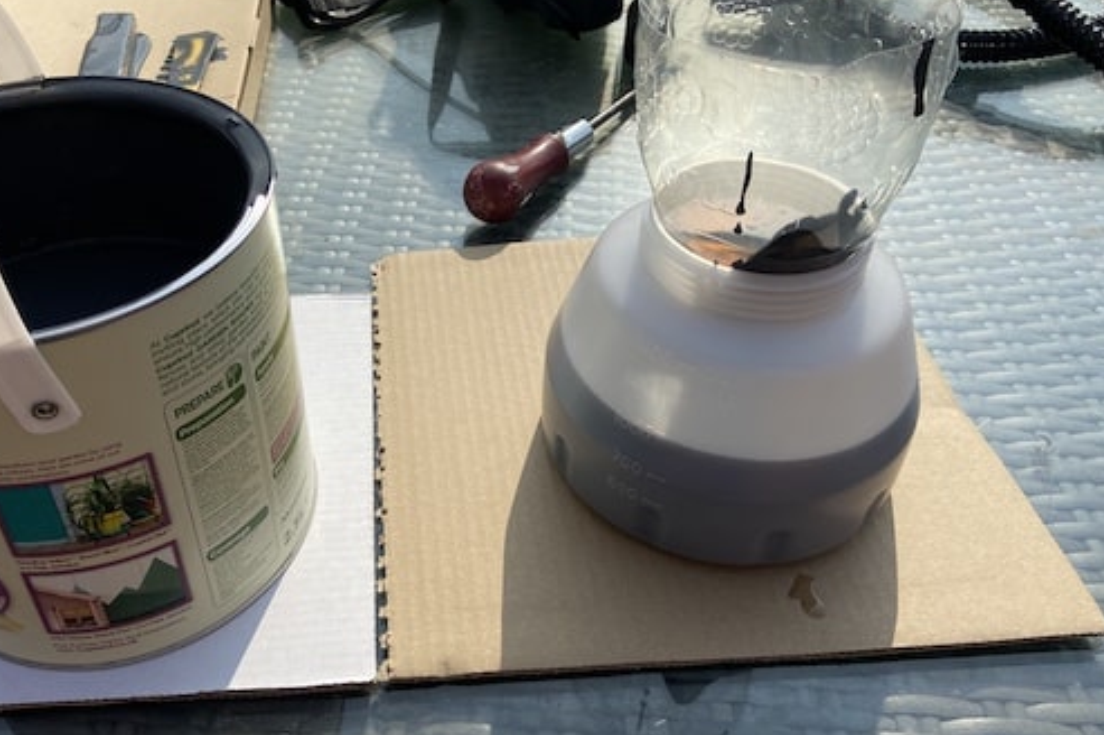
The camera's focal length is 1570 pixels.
Q: What's the distance from my viewpoint to pixel (x=771, y=131)?
A: roughly 26.1 inches
Q: Is pixel (x=914, y=482) located more distant from the camera compared to the screwdriver @ (x=536, y=164)?
A: no
Q: Based on this photo, what's the distance between the grey sprayer base @ (x=708, y=480) and the clear plastic funnel @ (x=787, y=99)?
A: roughly 6.9 inches
Q: What is the depth value of the brown corrugated cardboard @ (x=625, y=592)?
A: roughly 22.9 inches
